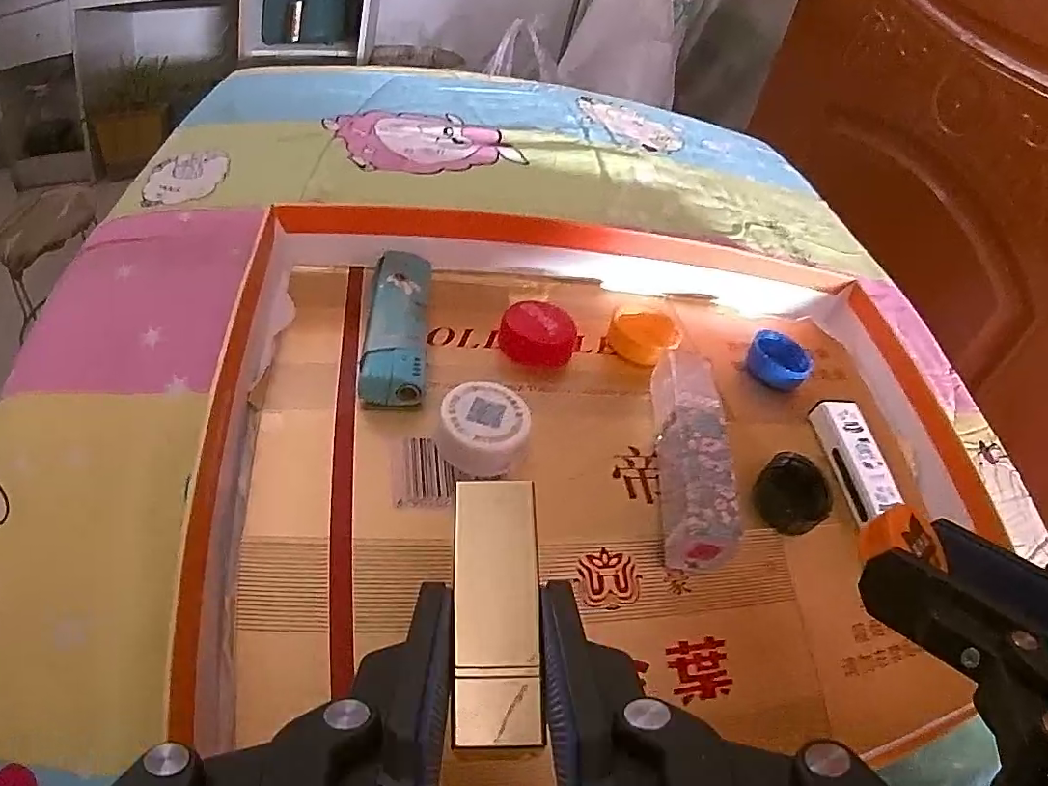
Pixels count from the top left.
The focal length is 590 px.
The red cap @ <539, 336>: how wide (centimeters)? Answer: 2.9 cm
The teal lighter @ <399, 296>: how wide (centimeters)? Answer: 2.2 cm
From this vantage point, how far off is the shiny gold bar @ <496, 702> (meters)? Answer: 0.107 m
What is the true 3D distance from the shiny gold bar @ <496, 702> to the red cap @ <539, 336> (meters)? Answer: 0.145 m
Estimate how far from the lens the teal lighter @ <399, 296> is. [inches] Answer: 8.6 in
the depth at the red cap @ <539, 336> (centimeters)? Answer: 21.9 cm
